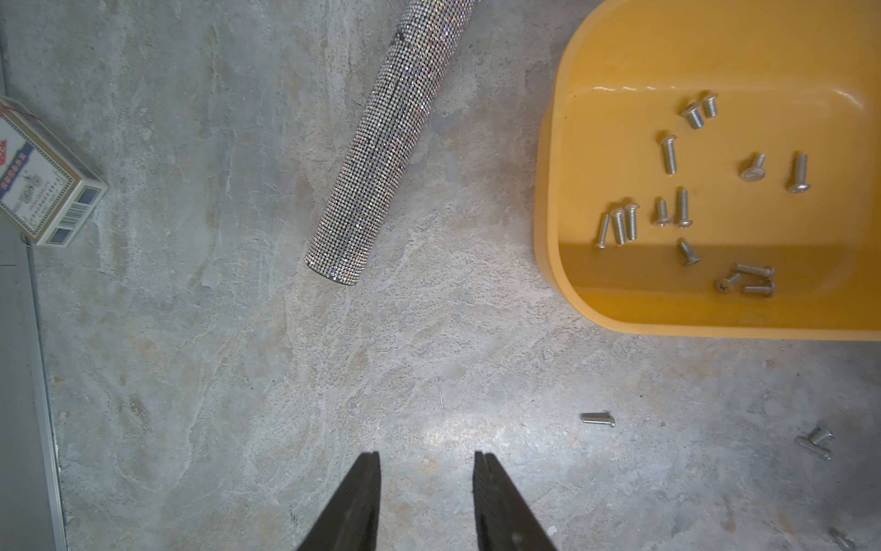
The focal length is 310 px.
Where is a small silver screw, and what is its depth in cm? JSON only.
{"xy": [683, 222], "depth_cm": 21.0}
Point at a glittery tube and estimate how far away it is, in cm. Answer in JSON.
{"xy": [432, 24], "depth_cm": 17.8}
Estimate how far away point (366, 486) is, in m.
0.08
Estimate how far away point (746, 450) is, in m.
0.23
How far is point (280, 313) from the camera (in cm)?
23.6
